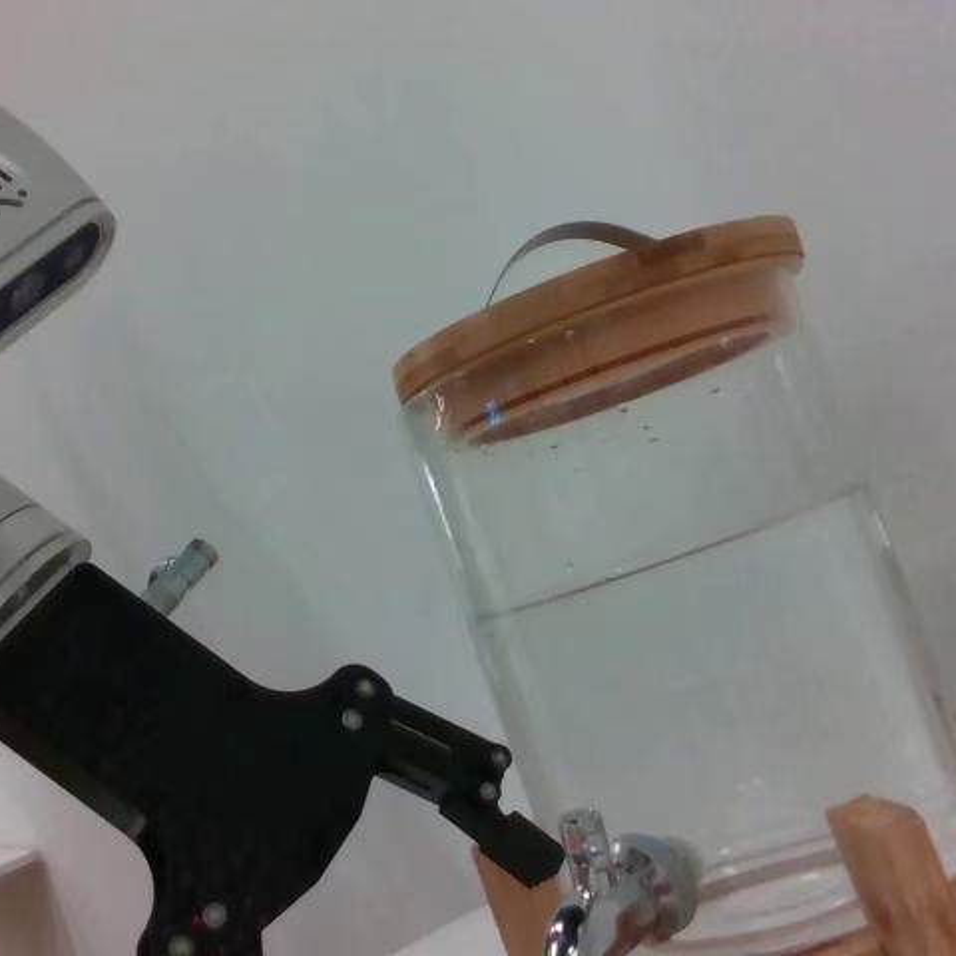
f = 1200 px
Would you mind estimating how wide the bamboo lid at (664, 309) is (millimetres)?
42 mm
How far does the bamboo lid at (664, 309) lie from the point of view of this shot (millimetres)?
362 mm
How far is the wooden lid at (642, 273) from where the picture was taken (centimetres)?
36.0 cm
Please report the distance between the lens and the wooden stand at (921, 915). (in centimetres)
33.8 cm
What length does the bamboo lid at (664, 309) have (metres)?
0.122 m
